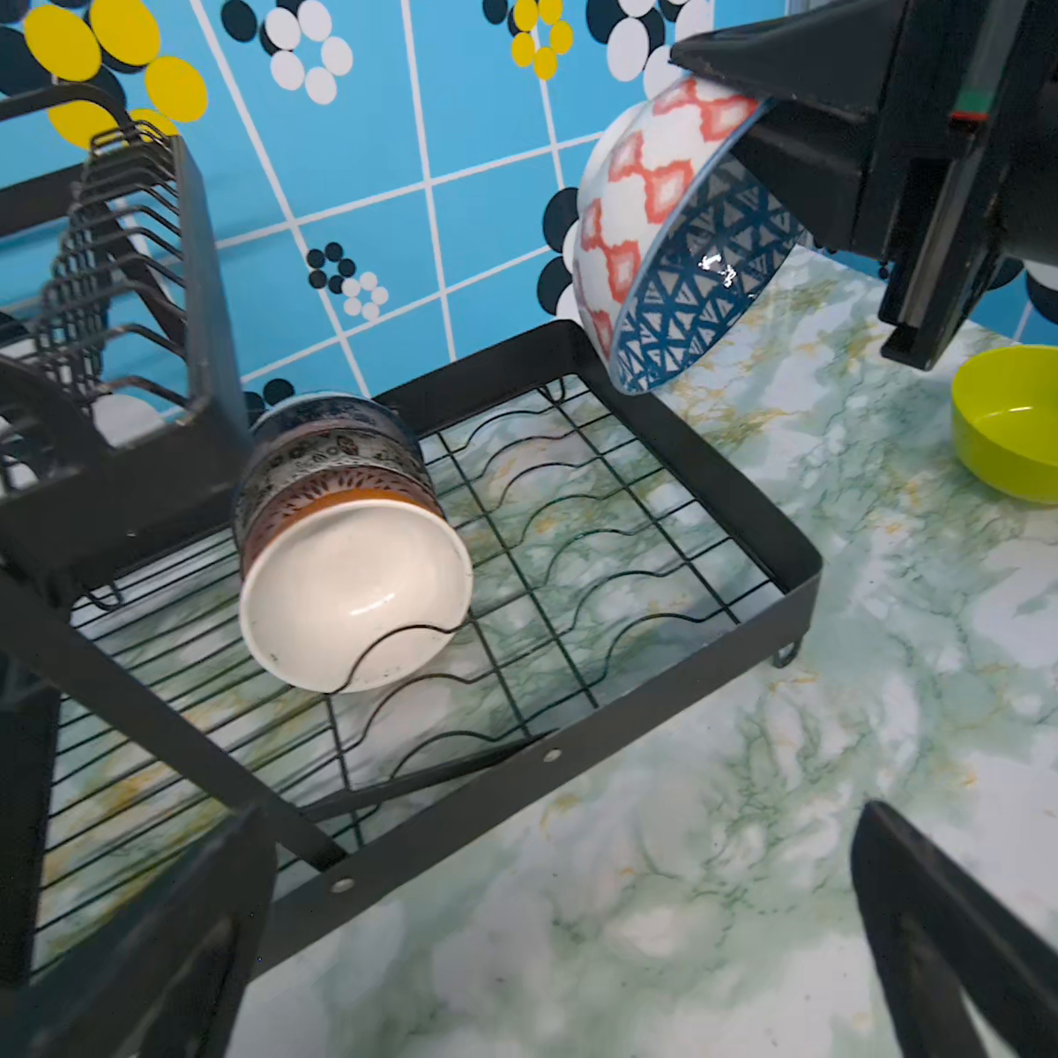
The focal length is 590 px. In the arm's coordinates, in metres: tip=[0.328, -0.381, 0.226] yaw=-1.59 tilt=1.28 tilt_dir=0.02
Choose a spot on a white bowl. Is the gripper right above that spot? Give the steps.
White bowl: pixel (353, 594)
Where the gripper would land: (619, 1031)
Gap right in the image ≈ -0.142 m
Gap up in the image ≈ 0.189 m
Image right, in the arm's axes = (cos(yaw), sin(yaw)) = (cos(-1.59), sin(-1.59)) = (-0.019, -1.000)
Image up, in the arm's axes = (-sin(yaw), cos(yaw)) = (1.000, -0.019)
Move = gap right * image right + gap up * image up = -0.142 * (-0.019, -1.000) + 0.189 * (1.000, -0.019) = (0.192, 0.138) m
Target = tip + move = (0.328, -0.381) + (0.192, 0.138) = (0.520, -0.243) m
Length of the move = sqrt(0.192^2 + 0.138^2) = 0.236 m
Lined up (within 0.02 m)? 0.236 >= 0.02, so no
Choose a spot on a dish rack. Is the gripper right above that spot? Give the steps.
Dish rack: pixel (590, 735)
Where the gripper would land: (619, 1031)
Gap right in the image ≈ -0.002 m
Gap up in the image ≈ 0.092 m
Image right, in the arm's axes = (cos(yaw), sin(yaw)) = (cos(-1.59), sin(-1.59)) = (-0.019, -1.000)
Image up, in the arm's axes = (-sin(yaw), cos(yaw)) = (1.000, -0.019)
Move = gap right * image right + gap up * image up = -0.002 * (-0.019, -1.000) + 0.092 * (1.000, -0.019) = (0.092, 0.000) m
Target = tip + move = (0.328, -0.381) + (0.092, 0.000) = (0.420, -0.381) m
Length of the move = sqrt(0.092^2 + 0.000^2) = 0.092 m
Lined up (within 0.02 m)? 0.092 >= 0.02, so no
